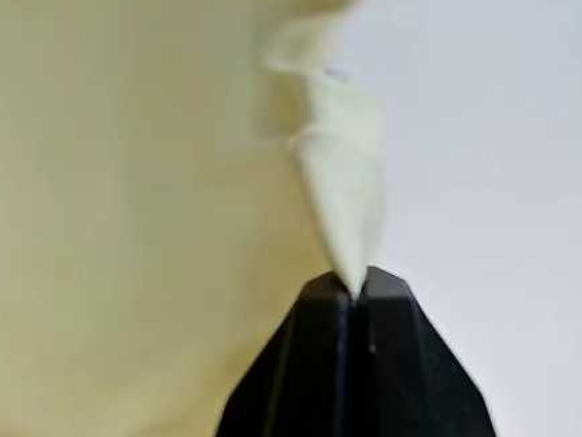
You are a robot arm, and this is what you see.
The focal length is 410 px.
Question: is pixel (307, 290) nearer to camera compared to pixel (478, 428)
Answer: no

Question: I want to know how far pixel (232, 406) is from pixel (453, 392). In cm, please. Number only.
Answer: 3.3

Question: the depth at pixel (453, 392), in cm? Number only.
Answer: 5.7

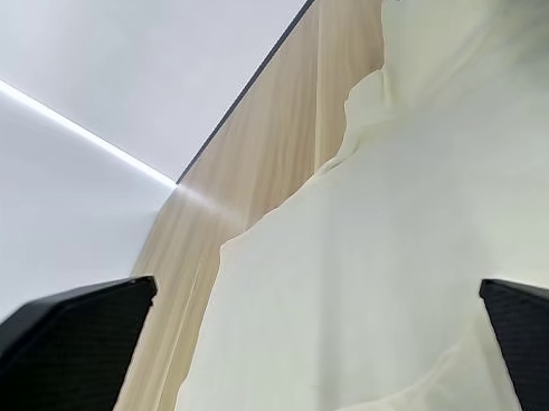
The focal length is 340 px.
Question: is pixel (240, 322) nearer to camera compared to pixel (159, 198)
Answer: yes

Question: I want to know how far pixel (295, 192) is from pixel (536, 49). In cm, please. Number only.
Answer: 21.5

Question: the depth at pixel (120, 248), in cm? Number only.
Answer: 83.3

